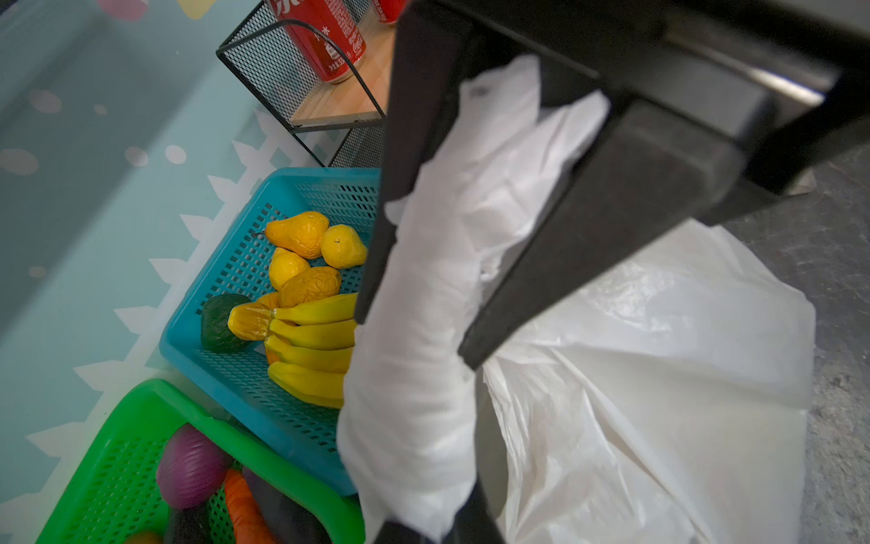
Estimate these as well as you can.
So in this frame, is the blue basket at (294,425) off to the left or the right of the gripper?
left
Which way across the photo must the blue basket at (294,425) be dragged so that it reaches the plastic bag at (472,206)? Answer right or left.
right
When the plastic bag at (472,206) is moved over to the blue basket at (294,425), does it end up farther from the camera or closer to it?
farther
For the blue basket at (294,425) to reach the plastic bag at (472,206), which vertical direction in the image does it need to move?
up
